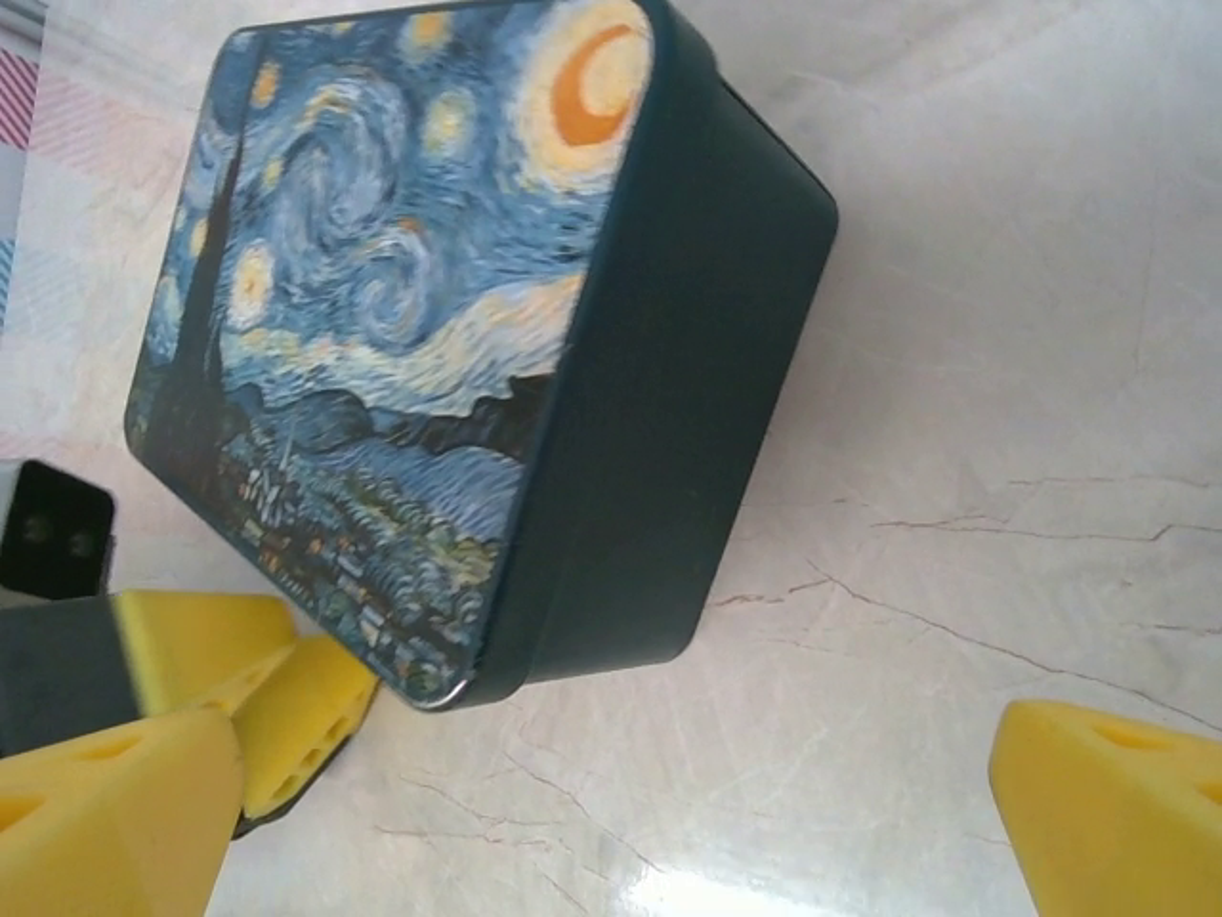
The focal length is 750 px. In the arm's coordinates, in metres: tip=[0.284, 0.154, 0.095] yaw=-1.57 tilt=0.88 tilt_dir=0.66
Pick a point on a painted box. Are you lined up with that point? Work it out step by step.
Painted box: pixel (493, 256)
Spot straight below the gripper: (852, 687)
Gap right in the image ≈ -0.031 m
Gap up in the image ≈ 0.078 m
Image right, in the arm's axes = (cos(yaw), sin(yaw)) = (cos(-1.57), sin(-1.57)) = (0.001, -1.000)
Image up, in the arm's axes = (-sin(yaw), cos(yaw)) = (1.000, 0.001)
Move = gap right × image right + gap up × image up = -0.031 × (0.001, -1.000) + 0.078 × (1.000, 0.001) = (0.078, 0.031) m
Target = tip + move = (0.284, 0.154) + (0.078, 0.031) = (0.362, 0.185) m
Distance to move = √(0.078² + 0.031²) = 0.084 m
Lined up (within 0.02 m)? 0.084 ≥ 0.02, so no
